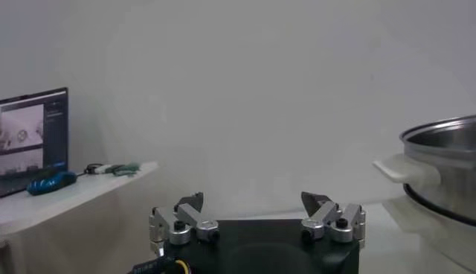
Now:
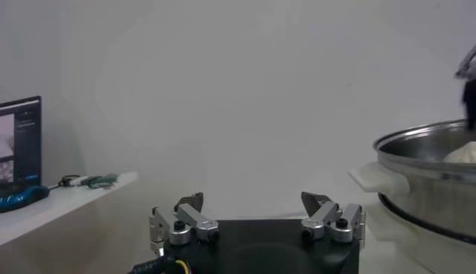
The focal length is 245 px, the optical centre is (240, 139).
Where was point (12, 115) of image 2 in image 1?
[41, 106]
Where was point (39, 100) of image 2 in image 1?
[65, 92]
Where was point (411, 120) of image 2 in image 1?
[437, 113]
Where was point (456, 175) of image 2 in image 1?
out of view
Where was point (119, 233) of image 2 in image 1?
[139, 221]
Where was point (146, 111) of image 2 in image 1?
[166, 102]
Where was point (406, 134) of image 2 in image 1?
[435, 127]
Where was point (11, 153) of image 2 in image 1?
[41, 141]
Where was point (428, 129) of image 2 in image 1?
[460, 122]
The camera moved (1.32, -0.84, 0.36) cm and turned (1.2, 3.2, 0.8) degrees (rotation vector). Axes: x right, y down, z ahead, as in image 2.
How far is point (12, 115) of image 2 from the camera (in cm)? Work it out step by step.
Same point in image 1: (41, 106)
Lens distortion: small
With the camera's turn undone = (41, 106) rotated by (-1.2, -3.2, -0.8) degrees = (17, 113)
Disparity in x = 17 - 12 = 5 px, too small to triangulate
Depth ~ 64.5 cm
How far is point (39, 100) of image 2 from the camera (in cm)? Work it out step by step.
Same point in image 1: (65, 92)
Lens distortion: small
With the camera's turn undone = (65, 92) rotated by (-1.2, -3.2, -0.8) degrees = (44, 98)
Disparity in x = 44 - 39 = 5 px, too small to triangulate
Depth ~ 64.3 cm
